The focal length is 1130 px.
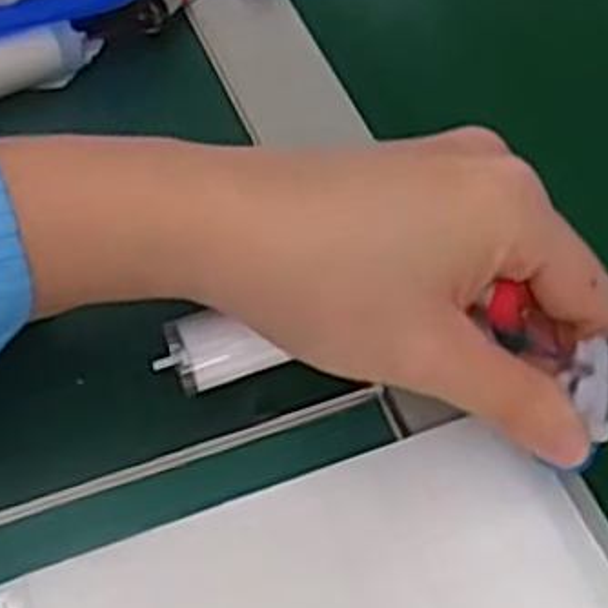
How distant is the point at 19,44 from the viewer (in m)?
0.377

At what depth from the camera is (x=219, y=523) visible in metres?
0.306

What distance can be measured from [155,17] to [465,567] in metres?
0.220

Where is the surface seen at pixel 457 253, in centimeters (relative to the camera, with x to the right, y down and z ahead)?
(3.7, -1.2, 27.4)

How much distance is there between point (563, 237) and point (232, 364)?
0.312 ft

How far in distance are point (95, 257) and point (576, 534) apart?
14.4cm

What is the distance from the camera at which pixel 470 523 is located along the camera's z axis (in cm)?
30.7

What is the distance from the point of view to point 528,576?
30.1 centimetres

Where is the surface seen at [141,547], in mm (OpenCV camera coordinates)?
(-42, 62, 302)

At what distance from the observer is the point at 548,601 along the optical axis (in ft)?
0.979

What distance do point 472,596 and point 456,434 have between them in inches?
1.72

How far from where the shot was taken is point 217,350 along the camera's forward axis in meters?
0.309

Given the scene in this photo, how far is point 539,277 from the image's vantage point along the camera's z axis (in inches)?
11.18

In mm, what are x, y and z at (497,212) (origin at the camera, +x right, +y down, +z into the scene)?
(47, -23, 274)

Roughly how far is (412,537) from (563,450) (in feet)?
0.151

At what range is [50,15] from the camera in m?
0.376

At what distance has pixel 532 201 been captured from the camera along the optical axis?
0.902 ft
